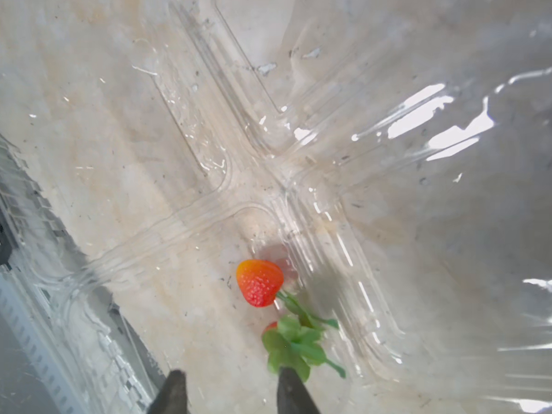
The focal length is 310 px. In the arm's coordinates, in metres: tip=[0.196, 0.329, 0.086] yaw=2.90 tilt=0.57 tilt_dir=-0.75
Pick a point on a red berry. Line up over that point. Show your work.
Red berry: pixel (259, 282)
Spot straight below the gripper: (306, 274)
Error right in the picture: about -0.017 m
Error up in the picture: about 0.000 m
Picture right, in the arm's axes = (cos(yaw), sin(yaw)) = (cos(2.90), sin(2.90)) = (-0.971, 0.239)
Picture up, in the arm's axes = (-sin(yaw), cos(yaw)) = (-0.239, -0.971)
Move = error right * picture right + error up * picture up = -0.017 * (-0.971, 0.239) + 0.000 * (-0.239, -0.971) = (0.017, -0.004) m
Goal = tip + move = (0.196, 0.329) + (0.017, -0.004) = (0.213, 0.325) m
Length of the move = sqrt(0.017^2 + (-0.004)^2) = 0.017 m
Lined up to begin with (within 0.02 m)? 0.017 < 0.02, so yes
